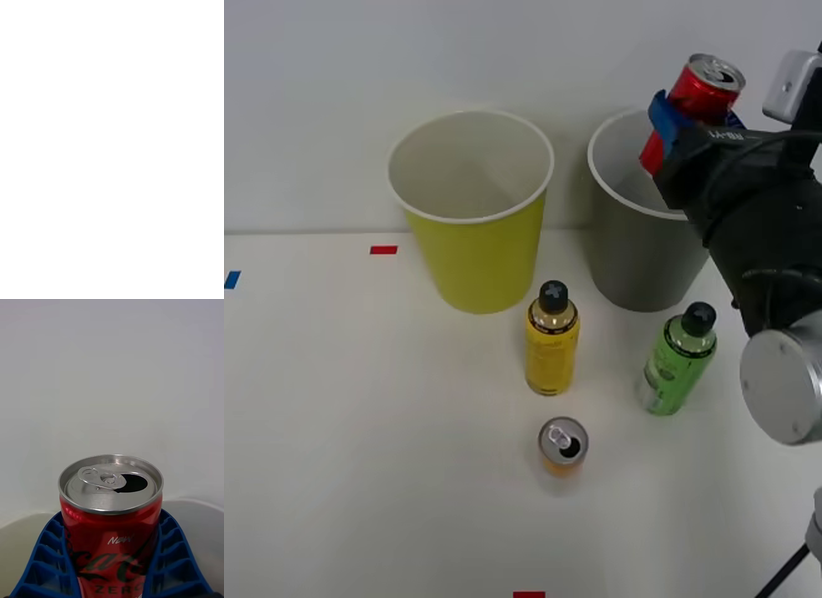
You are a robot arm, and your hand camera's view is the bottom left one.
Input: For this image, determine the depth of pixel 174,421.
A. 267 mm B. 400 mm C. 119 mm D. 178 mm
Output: A
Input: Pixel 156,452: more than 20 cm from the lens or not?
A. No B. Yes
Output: B
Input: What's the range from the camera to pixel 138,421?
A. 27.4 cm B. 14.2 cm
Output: A
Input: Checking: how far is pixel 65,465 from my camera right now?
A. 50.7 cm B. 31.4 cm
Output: B
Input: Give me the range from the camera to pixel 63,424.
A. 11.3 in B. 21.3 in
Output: A
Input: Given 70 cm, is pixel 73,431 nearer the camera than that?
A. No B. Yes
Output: B
